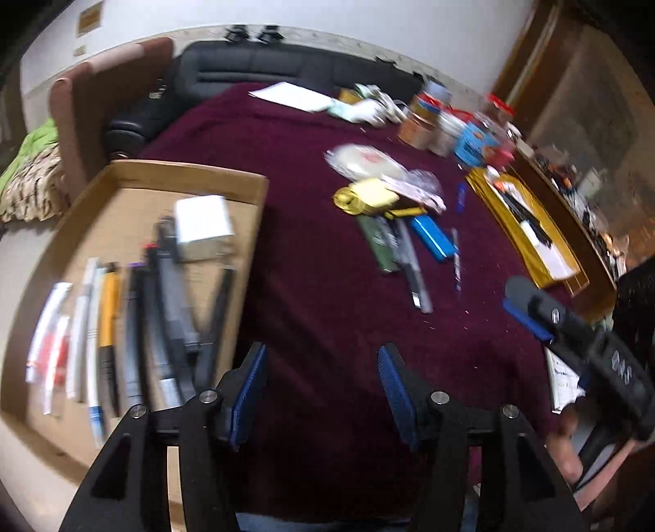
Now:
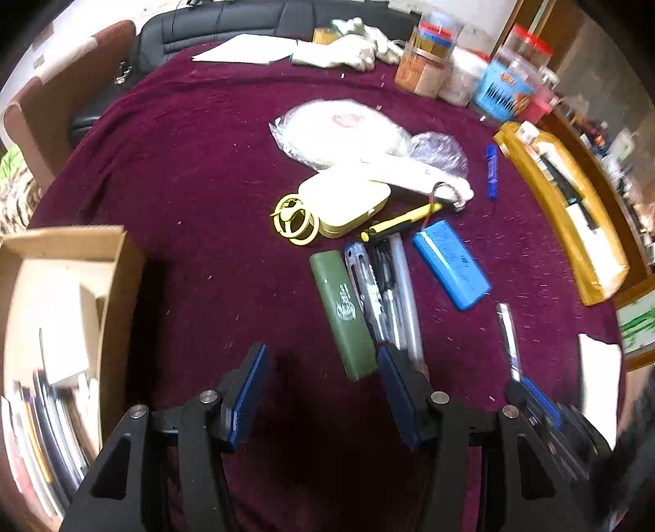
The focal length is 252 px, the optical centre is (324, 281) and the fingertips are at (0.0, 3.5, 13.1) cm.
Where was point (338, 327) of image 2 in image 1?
[376, 247]
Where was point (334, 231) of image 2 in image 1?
[369, 210]
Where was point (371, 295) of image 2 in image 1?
[390, 239]
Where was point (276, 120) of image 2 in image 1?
[327, 151]
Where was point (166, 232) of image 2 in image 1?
[269, 196]
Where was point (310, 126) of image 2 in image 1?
[349, 157]
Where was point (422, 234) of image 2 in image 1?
[416, 221]
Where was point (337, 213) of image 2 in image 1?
[372, 200]
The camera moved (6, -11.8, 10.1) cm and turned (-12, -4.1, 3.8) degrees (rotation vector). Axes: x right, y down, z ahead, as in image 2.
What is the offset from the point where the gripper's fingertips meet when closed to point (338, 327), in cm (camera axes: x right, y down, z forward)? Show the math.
In image 1: (376, 247)
Lens distortion: small
With the camera's turn undone = (376, 247) rotated by (12, 4.1, -3.8) degrees = (394, 185)
Parallax in y = 185 - 327 = -142 px
Pixels from centre = 185 - 281 = -96 px
Depth = (focal length * move down - pixels from centre * move ahead) / parallax = (252 * (-11.8) - (-96) * 10.1) / (-142) = (-2973.6 - (-969.6)) / (-142) = -2004 / (-142) = 14.1 cm
Right of the camera = (x - centre x) * depth / focal length = (338 - 324) * 14.1 / 252 = 0.8 cm
Down from the camera = (y - centre y) * depth / focal length = (327 - 281) * 14.1 / 252 = 2.6 cm
Offset = (right, down, depth) - fingertips = (0.8, 2.6, 14.1) - (0.0, 3.5, 13.1) = (0.8, -0.9, 1.0) cm
If I closed now, would that point be between the fingertips? maybe
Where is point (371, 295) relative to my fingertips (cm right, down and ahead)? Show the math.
In image 1: (390, 239)
Lens distortion: small
With the camera's turn undone = (390, 239) rotated by (12, 4.1, -3.8) degrees = (409, 175)
Parallax in y = 175 - 295 = -120 px
Pixels from centre = 175 - 281 = -106 px
Depth = (focal length * move down - pixels from centre * move ahead) / parallax = (252 * (-11.8) - (-106) * 10.1) / (-120) = (-2973.6 - (-1070.6)) / (-120) = -1903 / (-120) = 15.9 cm
Right of the camera = (x - centre x) * depth / focal length = (371 - 324) * 15.9 / 252 = 3.0 cm
Down from the camera = (y - centre y) * depth / focal length = (295 - 281) * 15.9 / 252 = 0.9 cm
Offset = (right, down, depth) - fingertips = (3.0, 0.9, 15.9) - (0.0, 3.5, 13.1) = (3.0, -2.6, 2.8) cm
If I closed now, would that point be between the fingertips? no
